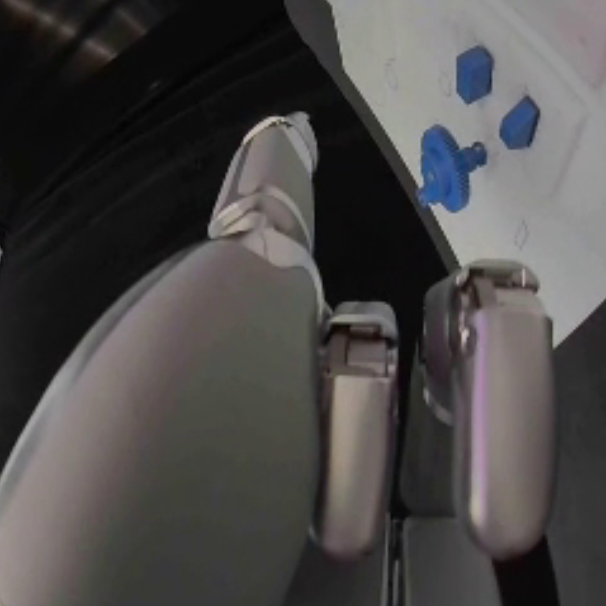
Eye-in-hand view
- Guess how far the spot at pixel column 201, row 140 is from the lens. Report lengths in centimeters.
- 107.5 cm, roughly.
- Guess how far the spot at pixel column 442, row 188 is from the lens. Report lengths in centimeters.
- 27.4 cm, roughly.
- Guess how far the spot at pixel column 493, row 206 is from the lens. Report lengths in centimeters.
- 23.8 cm, roughly.
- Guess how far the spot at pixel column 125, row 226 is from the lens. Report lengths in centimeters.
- 105.9 cm, roughly.
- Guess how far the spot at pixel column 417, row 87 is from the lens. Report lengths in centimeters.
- 27.4 cm, roughly.
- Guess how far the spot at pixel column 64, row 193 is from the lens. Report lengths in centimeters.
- 125.3 cm, roughly.
